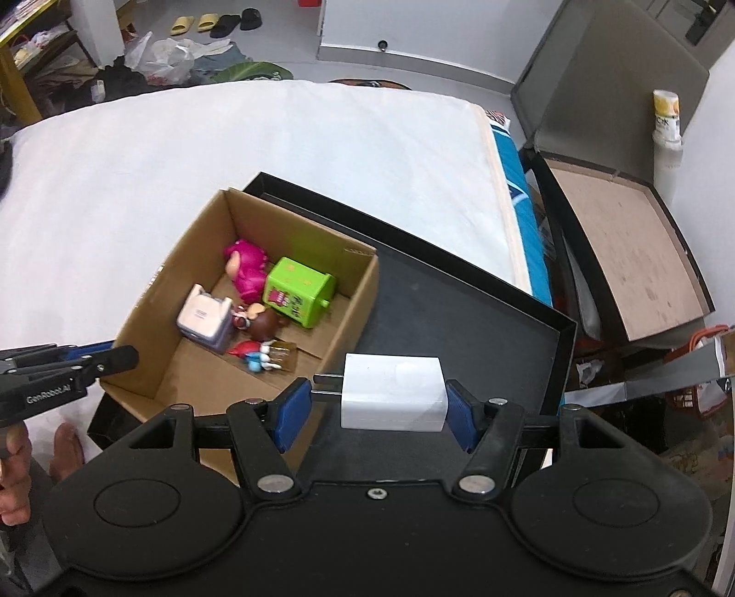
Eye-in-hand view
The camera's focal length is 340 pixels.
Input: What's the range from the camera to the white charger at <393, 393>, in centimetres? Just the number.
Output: 13.1
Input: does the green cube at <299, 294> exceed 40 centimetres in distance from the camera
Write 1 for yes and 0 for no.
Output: 0
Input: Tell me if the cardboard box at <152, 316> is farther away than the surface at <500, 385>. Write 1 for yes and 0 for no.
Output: 0
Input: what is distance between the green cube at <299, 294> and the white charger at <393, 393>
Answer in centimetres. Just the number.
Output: 18.2
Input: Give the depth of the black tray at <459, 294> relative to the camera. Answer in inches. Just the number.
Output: 15.0
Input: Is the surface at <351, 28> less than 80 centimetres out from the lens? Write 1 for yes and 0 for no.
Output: 0
